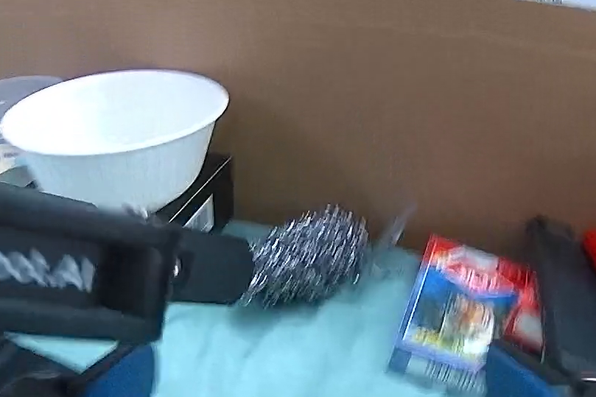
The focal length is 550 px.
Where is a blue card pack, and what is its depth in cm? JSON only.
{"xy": [443, 316], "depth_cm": 23.3}
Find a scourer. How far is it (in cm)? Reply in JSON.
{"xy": [313, 255], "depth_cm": 24.2}
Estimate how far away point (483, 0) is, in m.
0.224
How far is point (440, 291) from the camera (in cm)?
24.8
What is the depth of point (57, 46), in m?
0.304
